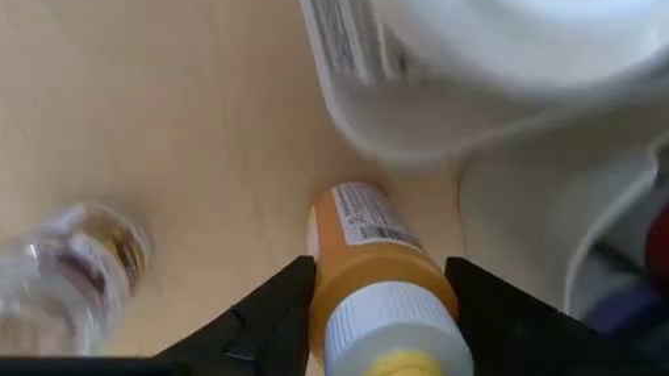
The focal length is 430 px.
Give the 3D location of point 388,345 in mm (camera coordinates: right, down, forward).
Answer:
(9, 27, 73)

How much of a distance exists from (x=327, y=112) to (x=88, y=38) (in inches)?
3.28

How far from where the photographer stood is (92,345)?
0.112m

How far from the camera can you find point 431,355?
7.3 cm

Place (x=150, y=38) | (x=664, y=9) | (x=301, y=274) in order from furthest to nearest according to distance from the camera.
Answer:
(x=150, y=38), (x=301, y=274), (x=664, y=9)

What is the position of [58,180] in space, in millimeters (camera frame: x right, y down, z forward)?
(-99, -3, 152)

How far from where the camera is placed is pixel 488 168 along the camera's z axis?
0.529 feet

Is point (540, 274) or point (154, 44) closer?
point (540, 274)

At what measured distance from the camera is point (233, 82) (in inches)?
5.92

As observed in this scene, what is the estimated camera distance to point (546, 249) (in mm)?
117

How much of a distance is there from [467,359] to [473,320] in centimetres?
1.2

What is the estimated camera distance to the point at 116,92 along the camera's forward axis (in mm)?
147

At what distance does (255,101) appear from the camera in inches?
6.03

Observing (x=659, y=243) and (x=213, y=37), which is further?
(x=213, y=37)

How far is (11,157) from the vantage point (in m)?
0.148

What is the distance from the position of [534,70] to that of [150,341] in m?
0.175

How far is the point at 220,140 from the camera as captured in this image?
15.5cm

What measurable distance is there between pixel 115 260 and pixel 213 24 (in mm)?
84

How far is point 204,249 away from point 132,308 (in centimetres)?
3.9

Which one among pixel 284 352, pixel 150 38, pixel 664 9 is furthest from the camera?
pixel 150 38

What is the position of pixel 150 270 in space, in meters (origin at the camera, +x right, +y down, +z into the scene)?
(-0.071, 0.032, 0.162)

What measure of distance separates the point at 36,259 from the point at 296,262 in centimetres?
7.7

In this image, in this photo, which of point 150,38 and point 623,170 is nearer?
point 623,170
